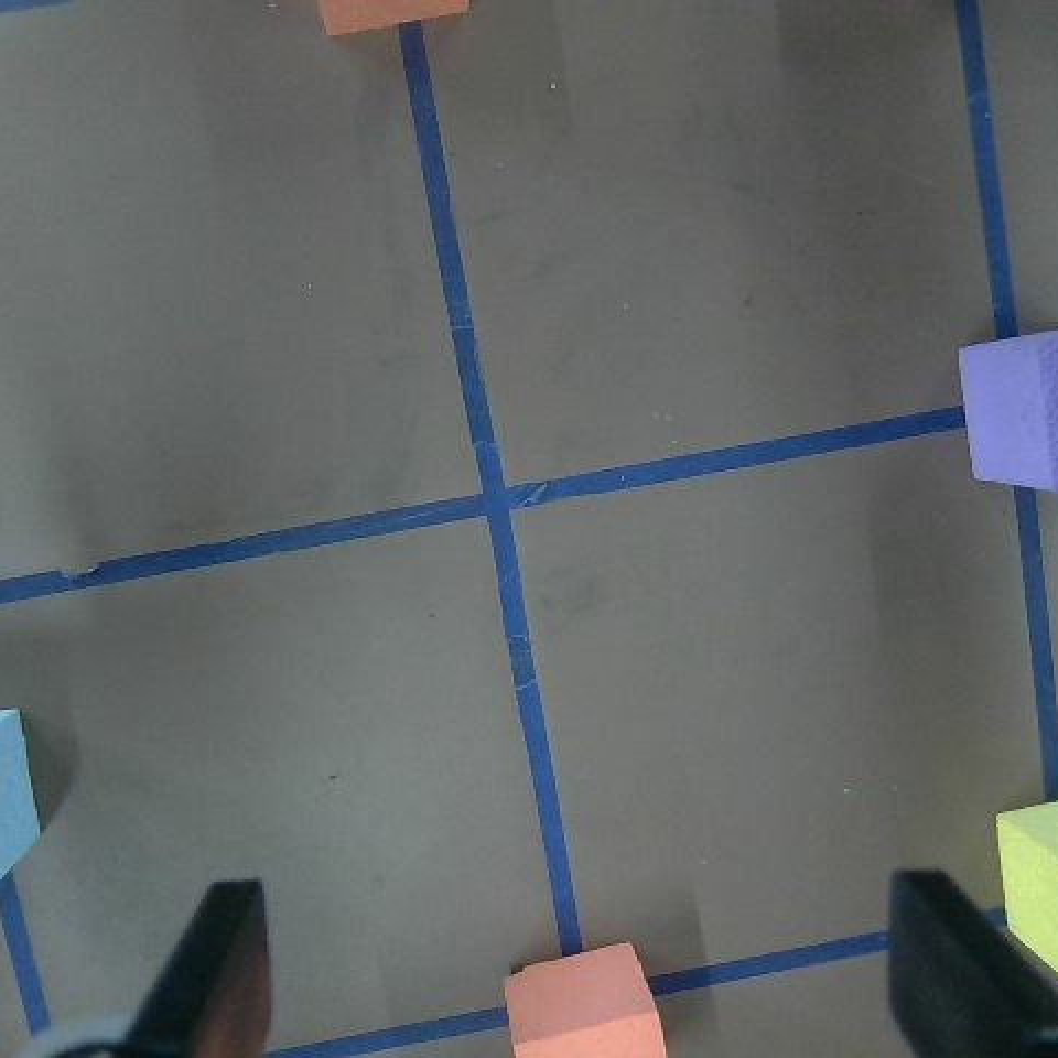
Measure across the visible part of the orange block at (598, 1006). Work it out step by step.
True size ~ 6.1 cm
Edges: (509, 1019), (651, 999)
Apparent size = sqrt((651 - 509)**2 + (1019 - 999)**2) = 143 px
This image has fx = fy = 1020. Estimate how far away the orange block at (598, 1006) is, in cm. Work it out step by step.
Depth = focal length * true size / apparent size = 1020 * 6.1 / 143 = 43.5 cm
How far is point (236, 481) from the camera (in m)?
0.44
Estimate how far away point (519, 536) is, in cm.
45.2
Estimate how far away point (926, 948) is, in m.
0.13
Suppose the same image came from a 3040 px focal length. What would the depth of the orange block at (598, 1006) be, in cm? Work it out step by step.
Depth = focal length * true size / apparent size = 3040 * 6.1 / 143 = 129.7 cm
